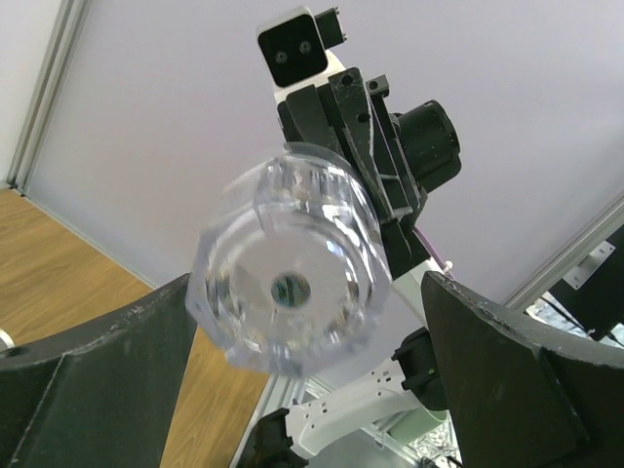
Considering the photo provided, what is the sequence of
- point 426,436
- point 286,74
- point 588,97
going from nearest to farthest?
point 286,74
point 588,97
point 426,436

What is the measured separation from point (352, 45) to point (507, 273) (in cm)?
53.6

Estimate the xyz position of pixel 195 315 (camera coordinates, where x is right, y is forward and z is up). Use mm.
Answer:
(-39, 123, -25)

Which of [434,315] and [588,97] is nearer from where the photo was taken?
[434,315]

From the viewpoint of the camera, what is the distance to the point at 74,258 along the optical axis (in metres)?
0.791

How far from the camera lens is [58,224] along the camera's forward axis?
839 millimetres

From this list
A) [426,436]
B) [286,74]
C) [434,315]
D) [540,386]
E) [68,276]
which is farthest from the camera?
[426,436]

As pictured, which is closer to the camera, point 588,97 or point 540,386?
point 540,386

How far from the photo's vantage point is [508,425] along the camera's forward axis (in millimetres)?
85

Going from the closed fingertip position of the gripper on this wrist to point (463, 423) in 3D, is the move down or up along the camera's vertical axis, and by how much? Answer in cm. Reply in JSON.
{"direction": "down", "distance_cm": 3.7}

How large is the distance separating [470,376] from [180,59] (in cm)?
79.7

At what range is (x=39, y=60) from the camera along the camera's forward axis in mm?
742

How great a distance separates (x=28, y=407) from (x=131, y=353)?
0.108 ft

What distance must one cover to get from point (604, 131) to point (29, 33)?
1.048 m

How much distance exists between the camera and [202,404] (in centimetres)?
69.6

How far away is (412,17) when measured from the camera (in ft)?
2.134

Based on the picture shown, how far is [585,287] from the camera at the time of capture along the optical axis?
797 mm

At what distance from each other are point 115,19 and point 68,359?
2.828 feet

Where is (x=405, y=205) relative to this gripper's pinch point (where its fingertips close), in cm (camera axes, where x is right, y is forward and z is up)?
(5.9, 9.4, 3.8)

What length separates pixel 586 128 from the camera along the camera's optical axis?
665 millimetres

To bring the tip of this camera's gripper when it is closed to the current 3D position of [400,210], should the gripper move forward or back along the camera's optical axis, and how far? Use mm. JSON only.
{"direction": "forward", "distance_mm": 91}

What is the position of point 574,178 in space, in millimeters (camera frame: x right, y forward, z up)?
(478, 694, 107)

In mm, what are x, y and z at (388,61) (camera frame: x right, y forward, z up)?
(131, 679, 314)

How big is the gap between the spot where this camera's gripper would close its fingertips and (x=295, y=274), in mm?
33

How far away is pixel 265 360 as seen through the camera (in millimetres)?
122

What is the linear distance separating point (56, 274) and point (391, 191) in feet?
2.450
